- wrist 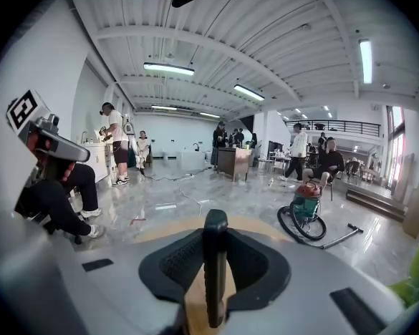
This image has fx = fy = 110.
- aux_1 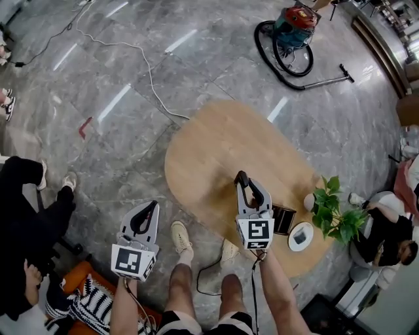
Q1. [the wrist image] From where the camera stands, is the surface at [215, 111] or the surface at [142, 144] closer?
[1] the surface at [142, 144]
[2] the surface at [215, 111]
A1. [1] the surface at [142, 144]

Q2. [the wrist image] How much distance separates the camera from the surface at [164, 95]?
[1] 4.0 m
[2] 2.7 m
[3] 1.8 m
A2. [1] 4.0 m

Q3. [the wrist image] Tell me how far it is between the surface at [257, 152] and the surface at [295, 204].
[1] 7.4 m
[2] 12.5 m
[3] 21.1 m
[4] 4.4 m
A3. [4] 4.4 m

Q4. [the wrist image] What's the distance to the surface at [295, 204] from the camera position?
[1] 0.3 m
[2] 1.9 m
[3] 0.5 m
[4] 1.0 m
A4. [4] 1.0 m

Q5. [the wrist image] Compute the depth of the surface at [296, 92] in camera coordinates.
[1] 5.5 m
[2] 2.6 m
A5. [2] 2.6 m

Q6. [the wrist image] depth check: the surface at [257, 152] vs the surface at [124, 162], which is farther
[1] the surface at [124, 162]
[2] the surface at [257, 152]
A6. [2] the surface at [257, 152]

